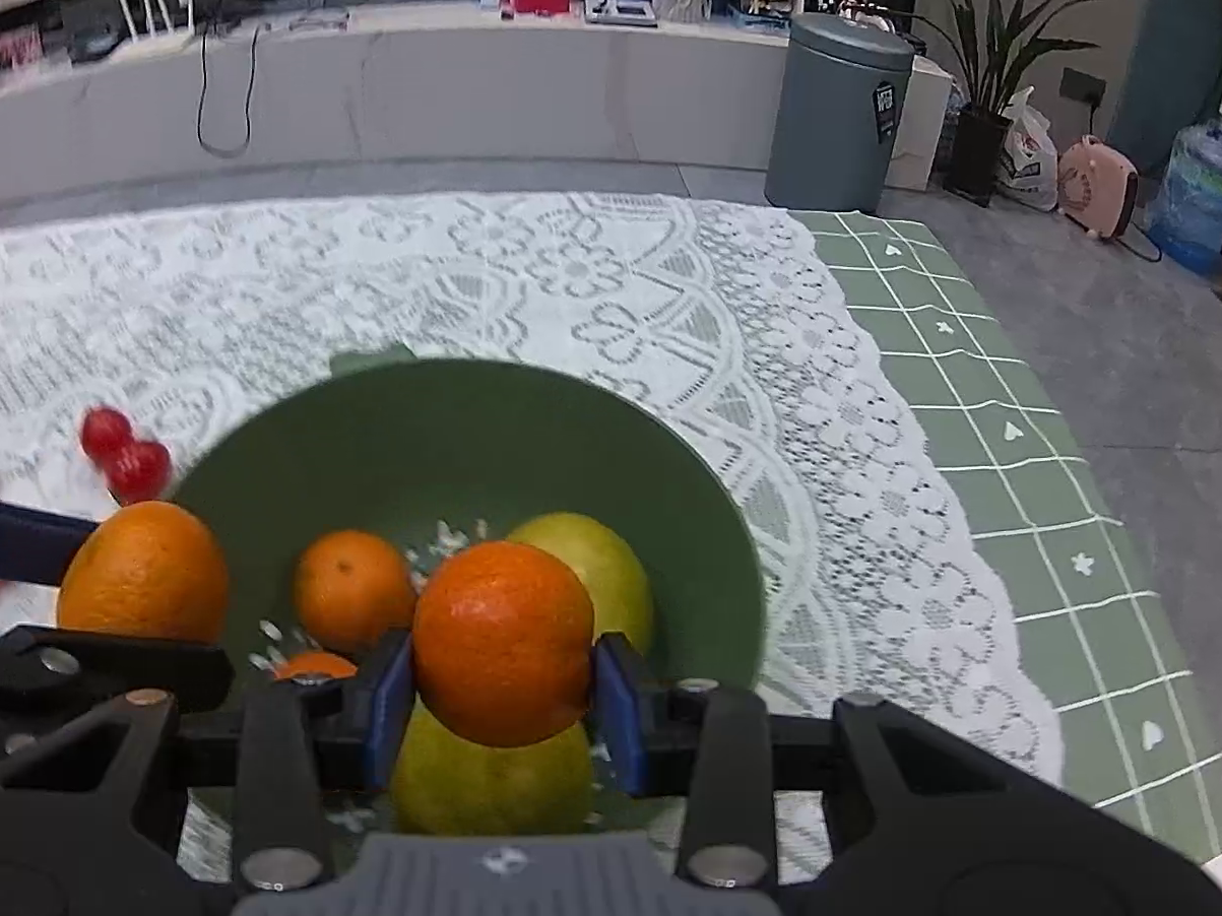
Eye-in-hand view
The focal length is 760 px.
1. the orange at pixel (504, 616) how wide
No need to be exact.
About 3 centimeters
